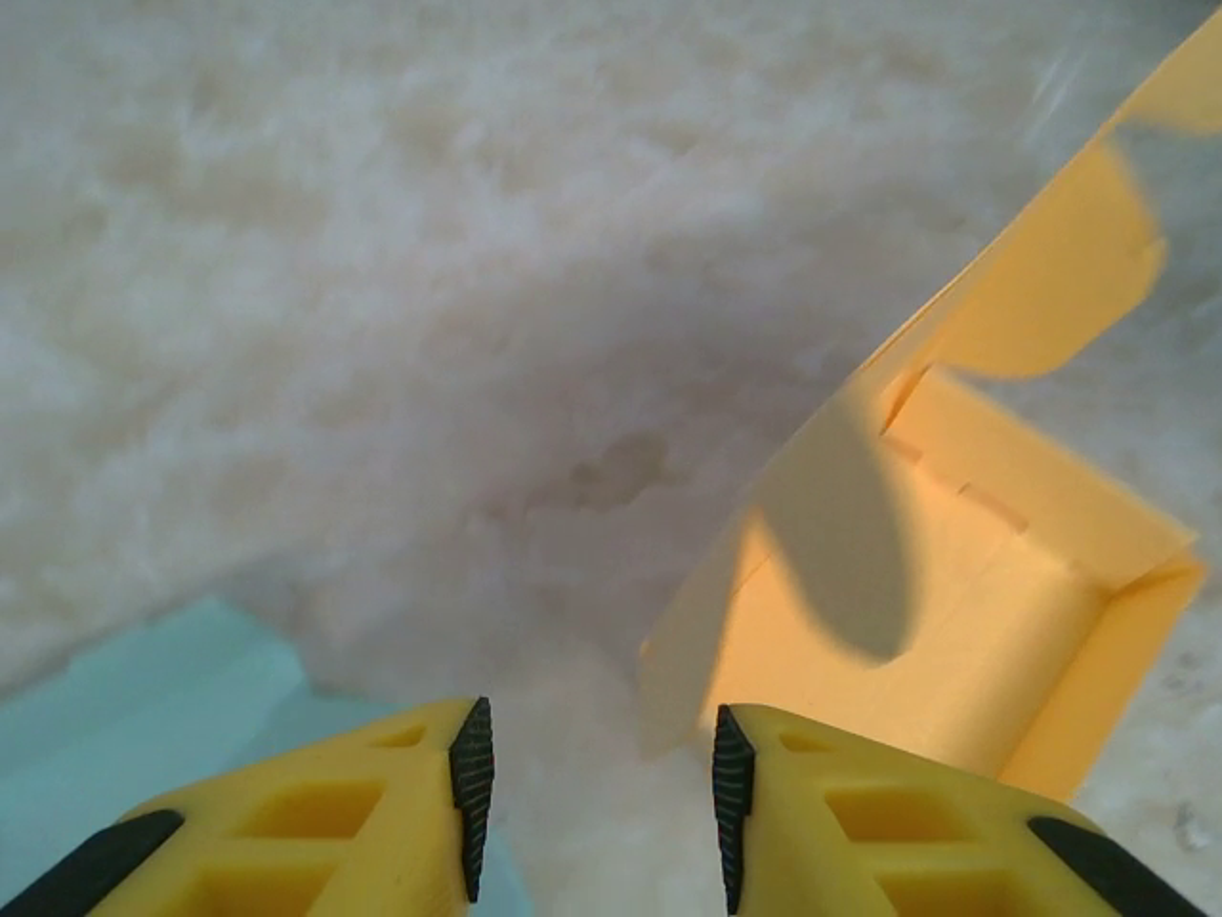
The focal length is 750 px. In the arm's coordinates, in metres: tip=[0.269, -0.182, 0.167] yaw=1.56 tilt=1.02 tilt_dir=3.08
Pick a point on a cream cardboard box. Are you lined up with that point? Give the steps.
Cream cardboard box: at (930, 583)
Going straight down, the gripper lands at: (557, 852)
Gap right in the picture ~ 0.131 m
Gap up in the picture ~ 0.088 m
Picture right, in the arm's axes = (cos(yaw), sin(yaw)) = (cos(1.56), sin(1.56)) = (0.011, 1.000)
Picture up, in the arm's axes = (-sin(yaw), cos(yaw)) = (-1.000, 0.011)
Move = gap right * picture right + gap up * picture up = 0.131 * (0.011, 1.000) + 0.088 * (-1.000, 0.011) = (-0.087, 0.132) m
Goal = tip + move = (0.269, -0.182) + (-0.087, 0.132) = (0.182, -0.050) m
Length of the move = sqrt((-0.087)**2 + 0.132**2) = 0.158 m
Lined up (within 0.02 m)? 0.158 >= 0.02, so no
